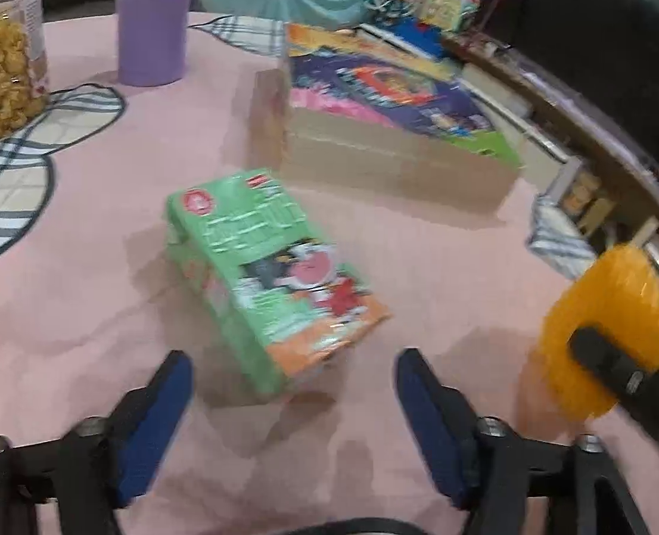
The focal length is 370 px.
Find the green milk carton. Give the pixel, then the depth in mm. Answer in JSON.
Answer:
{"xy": [276, 274], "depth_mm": 121}

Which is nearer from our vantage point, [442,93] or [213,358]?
[213,358]

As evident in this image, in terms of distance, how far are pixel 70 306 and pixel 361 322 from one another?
0.111 metres

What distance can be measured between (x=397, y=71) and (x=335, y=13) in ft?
4.925

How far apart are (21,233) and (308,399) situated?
0.494ft

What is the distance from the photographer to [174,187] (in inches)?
6.96

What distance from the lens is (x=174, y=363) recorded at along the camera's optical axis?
96 mm

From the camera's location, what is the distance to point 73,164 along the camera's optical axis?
6.55 inches

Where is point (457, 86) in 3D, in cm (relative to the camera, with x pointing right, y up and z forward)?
(12.3, 16.5, 29.7)

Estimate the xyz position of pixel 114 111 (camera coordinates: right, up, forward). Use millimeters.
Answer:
(-150, 112, 211)

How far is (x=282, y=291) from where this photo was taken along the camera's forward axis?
0.118 metres

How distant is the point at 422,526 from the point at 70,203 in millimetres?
211

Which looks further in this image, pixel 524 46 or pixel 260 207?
pixel 524 46

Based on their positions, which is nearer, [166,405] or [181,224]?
[166,405]

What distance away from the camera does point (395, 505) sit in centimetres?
10.9

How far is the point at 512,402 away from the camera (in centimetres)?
15.2

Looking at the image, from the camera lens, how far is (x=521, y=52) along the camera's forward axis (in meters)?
1.137

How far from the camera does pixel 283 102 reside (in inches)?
8.23
